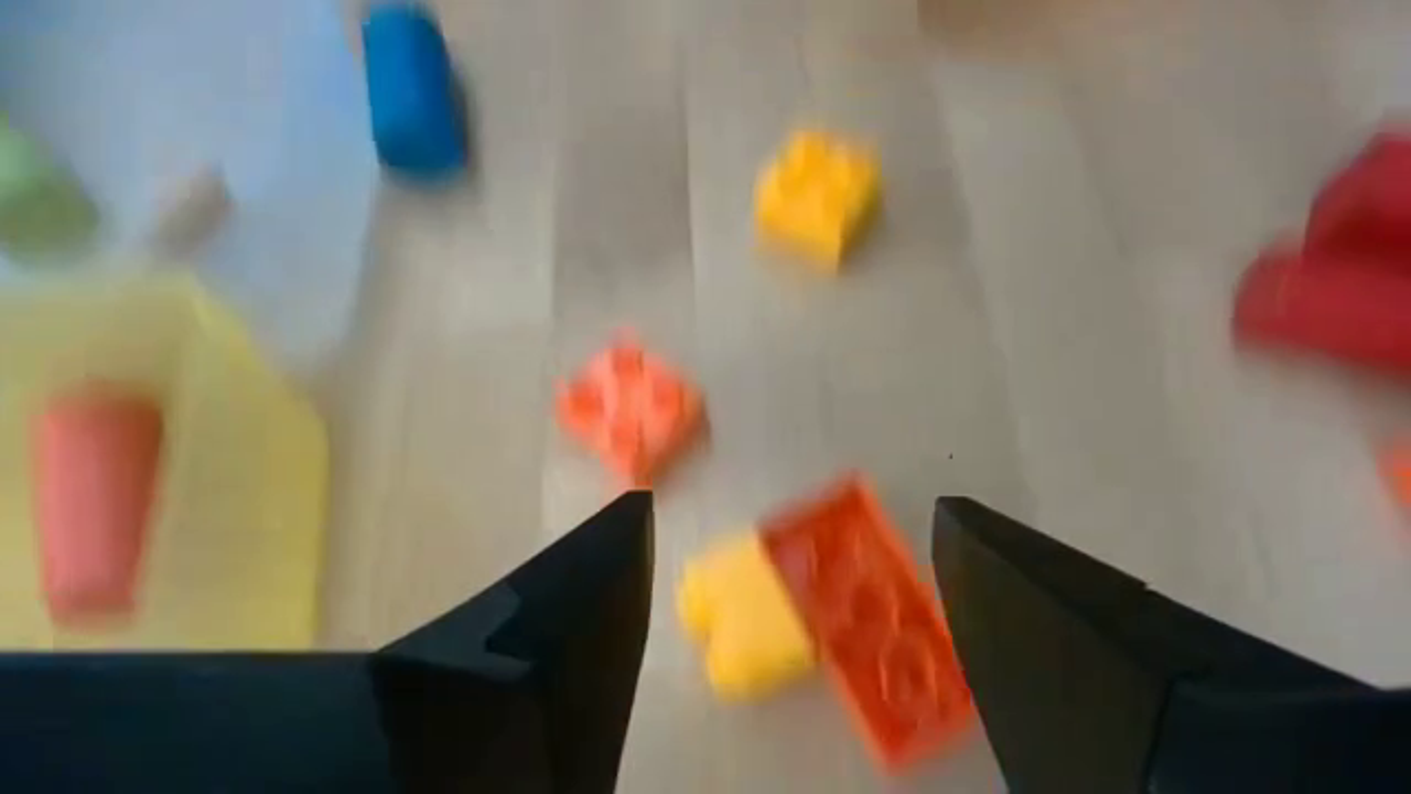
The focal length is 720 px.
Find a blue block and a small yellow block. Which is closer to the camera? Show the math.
Blue block: pixel (413, 91), depth ~ 24.5 cm
Small yellow block: pixel (741, 620), depth ~ 16.5 cm
Depths: 16.5 < 24.5
Closer: small yellow block
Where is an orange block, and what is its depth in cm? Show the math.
Position in the image: (629, 411)
Edges: (584, 368), (678, 451)
Apparent size = sqrt((678 - 584)**2 + (451 - 368)**2) = 125 px
Actual size ~ 3.6 cm
Distance = focal length * actual size / apparent size = 720 * 3.6 / 125 = 20.7 cm
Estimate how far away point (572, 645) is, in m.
0.067
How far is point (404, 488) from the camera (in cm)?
21.6
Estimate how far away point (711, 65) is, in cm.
27.7
